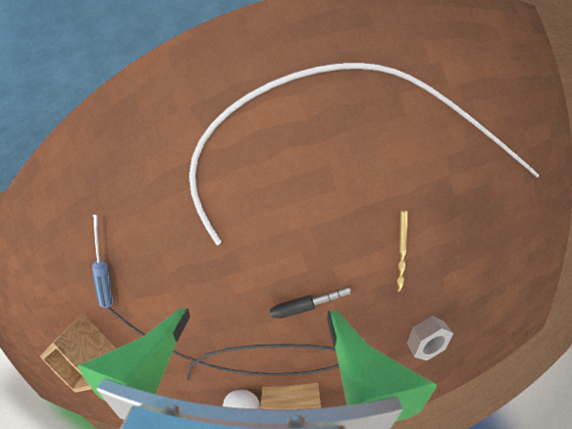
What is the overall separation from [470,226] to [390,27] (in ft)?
0.554

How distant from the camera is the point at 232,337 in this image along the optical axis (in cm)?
19.1

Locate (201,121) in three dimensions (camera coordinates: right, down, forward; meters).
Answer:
(-0.055, -0.061, 0.144)

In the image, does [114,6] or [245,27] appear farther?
[114,6]

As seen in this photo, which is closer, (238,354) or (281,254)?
(281,254)

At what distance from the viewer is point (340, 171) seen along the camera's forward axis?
0.502 ft

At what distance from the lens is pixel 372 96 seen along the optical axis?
13.9 cm

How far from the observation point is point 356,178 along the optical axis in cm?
15.4

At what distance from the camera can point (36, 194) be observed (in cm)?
15.4

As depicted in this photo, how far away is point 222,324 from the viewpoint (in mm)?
187

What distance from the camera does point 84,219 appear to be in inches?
6.37

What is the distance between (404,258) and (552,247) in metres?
0.257

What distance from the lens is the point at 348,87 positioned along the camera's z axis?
13.8 cm

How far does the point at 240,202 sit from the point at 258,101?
6.7cm

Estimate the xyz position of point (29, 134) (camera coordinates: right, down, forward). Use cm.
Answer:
(-71.6, -23.3, 37.1)

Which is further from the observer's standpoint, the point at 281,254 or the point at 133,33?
the point at 133,33

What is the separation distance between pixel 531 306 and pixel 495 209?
0.704 feet
